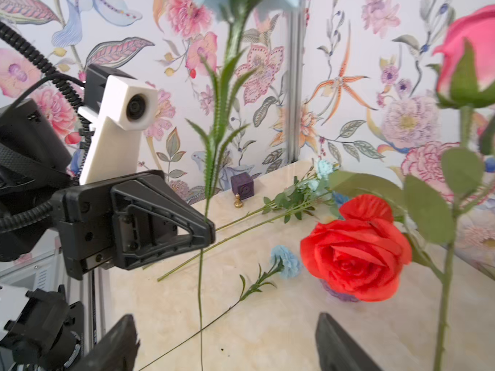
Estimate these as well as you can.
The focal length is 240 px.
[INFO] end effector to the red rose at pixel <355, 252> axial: 94 millimetres.
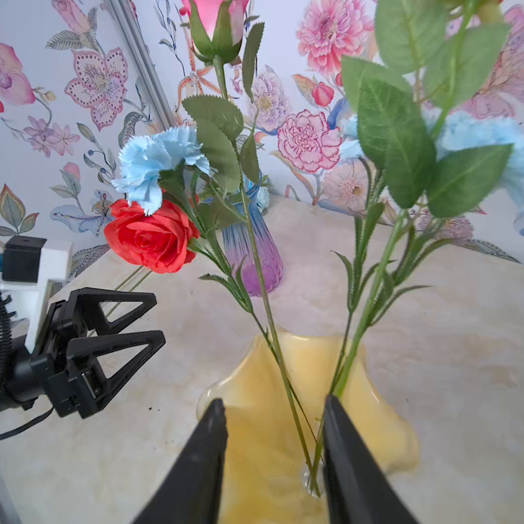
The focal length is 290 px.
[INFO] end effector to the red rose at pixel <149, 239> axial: 154 millimetres.
